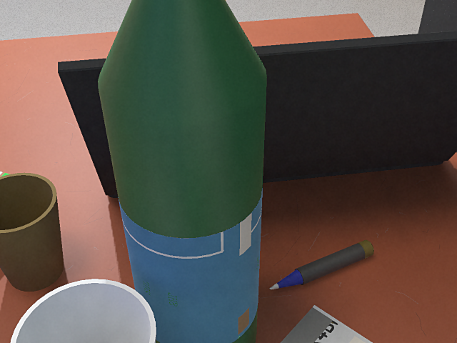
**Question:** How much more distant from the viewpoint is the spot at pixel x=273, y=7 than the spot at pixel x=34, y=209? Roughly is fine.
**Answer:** 228 centimeters

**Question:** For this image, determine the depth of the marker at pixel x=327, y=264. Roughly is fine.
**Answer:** 49 centimeters

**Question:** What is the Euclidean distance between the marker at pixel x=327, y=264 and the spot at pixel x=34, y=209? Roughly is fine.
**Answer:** 25 centimeters

